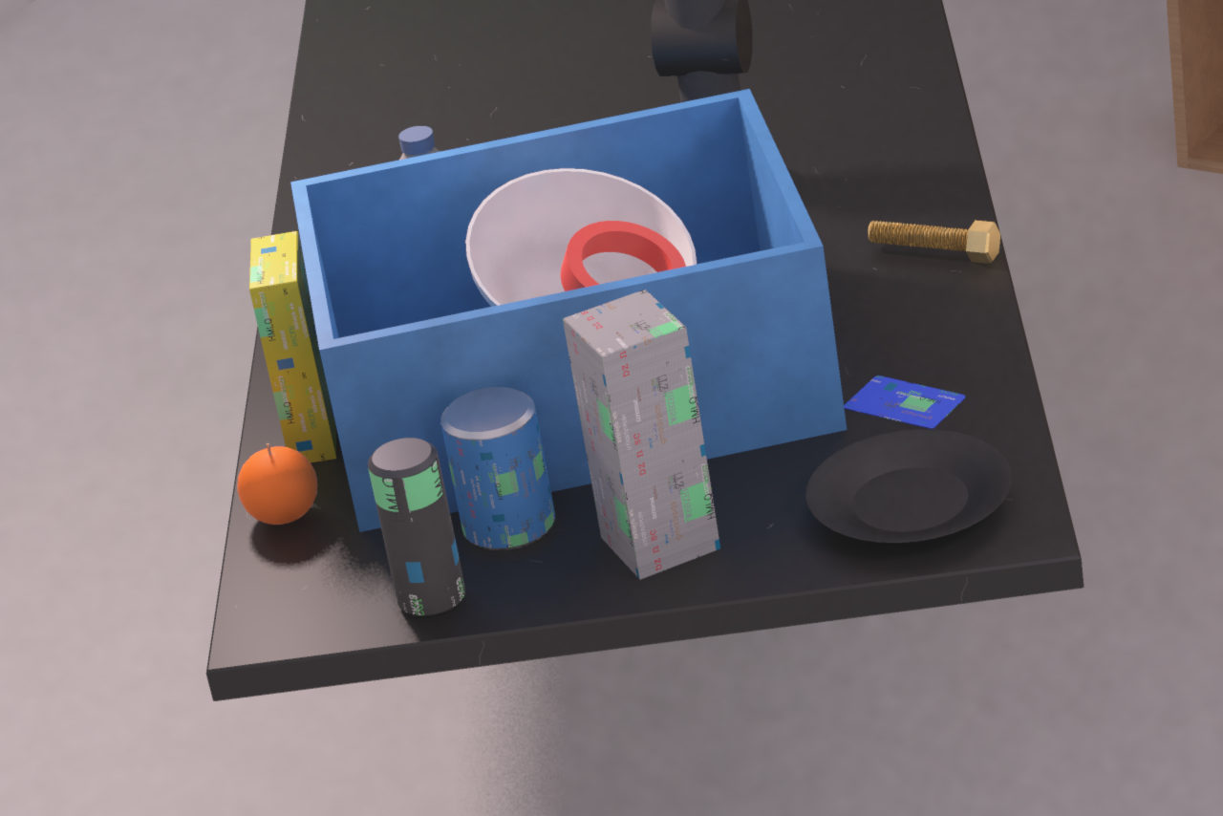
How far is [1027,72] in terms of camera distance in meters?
4.749

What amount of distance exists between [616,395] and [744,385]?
8.44 inches

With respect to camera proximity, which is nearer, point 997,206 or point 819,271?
point 819,271

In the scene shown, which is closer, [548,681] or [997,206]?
[548,681]

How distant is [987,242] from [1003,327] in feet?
0.361

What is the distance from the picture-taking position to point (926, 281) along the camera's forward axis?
289.3 centimetres

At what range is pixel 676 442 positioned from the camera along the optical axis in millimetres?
2524

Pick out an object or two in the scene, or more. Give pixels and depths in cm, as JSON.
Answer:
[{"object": "bolt", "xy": [944, 238], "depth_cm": 291.2}, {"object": "can", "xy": [417, 526], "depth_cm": 251.7}]

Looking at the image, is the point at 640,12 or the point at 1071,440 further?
the point at 1071,440

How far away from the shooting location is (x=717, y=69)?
2.994 m

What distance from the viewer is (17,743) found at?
3699 millimetres

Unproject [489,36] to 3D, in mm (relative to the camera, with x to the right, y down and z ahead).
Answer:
(-126, -383, 3460)

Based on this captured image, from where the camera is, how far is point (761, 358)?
2.661m

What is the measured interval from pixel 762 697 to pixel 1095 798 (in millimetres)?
400

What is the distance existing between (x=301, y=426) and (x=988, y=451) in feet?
1.867

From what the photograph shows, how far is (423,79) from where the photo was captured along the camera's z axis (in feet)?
11.136

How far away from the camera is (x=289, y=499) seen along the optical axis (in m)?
2.676

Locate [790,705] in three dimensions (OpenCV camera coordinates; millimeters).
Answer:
(189, 315, 3551)
